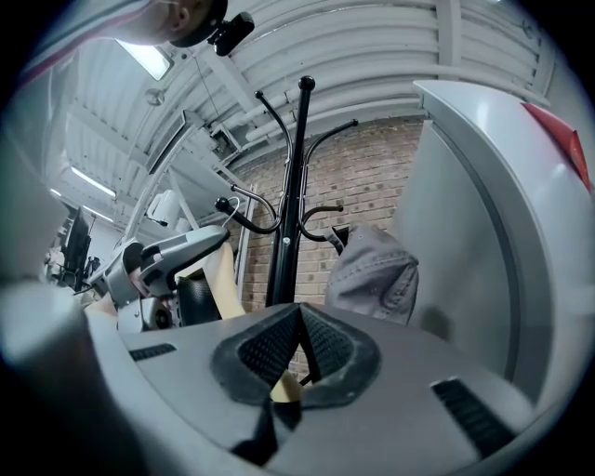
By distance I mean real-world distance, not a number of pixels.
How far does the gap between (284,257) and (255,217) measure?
86.3cm

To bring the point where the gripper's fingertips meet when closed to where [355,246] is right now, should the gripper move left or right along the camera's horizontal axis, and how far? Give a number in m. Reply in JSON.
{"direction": "right", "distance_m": 0.071}

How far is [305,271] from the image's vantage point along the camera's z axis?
734 millimetres

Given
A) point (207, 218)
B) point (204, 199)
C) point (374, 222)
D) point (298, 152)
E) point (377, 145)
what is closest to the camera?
point (298, 152)

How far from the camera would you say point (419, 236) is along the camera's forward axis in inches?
10.89

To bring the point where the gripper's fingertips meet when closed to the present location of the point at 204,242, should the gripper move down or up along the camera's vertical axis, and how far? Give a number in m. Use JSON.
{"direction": "up", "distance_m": 0.047}

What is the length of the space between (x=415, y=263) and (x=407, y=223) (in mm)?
288

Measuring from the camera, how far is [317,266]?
717 mm

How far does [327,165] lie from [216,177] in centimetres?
74.8

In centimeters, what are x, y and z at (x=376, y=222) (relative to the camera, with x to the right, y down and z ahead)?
(40.1, -7.0, 66.8)

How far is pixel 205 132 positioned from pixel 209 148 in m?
0.182

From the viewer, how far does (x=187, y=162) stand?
623 mm

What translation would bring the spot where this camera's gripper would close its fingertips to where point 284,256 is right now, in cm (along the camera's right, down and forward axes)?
(-1.8, -1.8, 13.7)

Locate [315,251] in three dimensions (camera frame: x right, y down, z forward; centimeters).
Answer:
(8.9, 8.3, 75.0)

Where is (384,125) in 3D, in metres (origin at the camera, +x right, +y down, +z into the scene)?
(0.695, -0.907, 0.862)

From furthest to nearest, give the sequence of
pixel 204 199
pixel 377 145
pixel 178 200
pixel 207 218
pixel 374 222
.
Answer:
pixel 207 218 → pixel 204 199 → pixel 377 145 → pixel 374 222 → pixel 178 200

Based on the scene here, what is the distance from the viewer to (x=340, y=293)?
0.450 feet

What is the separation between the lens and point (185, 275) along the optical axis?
14.6cm

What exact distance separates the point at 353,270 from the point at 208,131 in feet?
5.825

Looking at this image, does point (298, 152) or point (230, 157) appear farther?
point (230, 157)

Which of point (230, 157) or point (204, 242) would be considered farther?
point (230, 157)

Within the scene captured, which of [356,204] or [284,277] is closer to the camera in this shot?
[284,277]

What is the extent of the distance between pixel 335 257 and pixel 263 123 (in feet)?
4.597

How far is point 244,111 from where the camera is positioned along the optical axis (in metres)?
1.042

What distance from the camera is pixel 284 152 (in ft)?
3.949

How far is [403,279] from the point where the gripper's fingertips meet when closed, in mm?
119

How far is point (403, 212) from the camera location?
362mm
